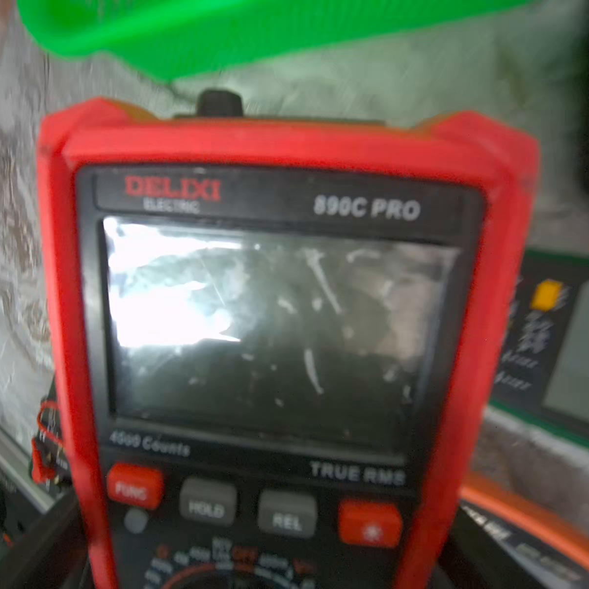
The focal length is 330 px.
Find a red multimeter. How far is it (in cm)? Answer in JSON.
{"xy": [281, 268], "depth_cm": 5.8}
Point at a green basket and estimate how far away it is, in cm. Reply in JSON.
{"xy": [177, 38], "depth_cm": 22.5}
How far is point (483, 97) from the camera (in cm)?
20.6
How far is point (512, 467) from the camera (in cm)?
19.2
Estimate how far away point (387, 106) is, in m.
0.23
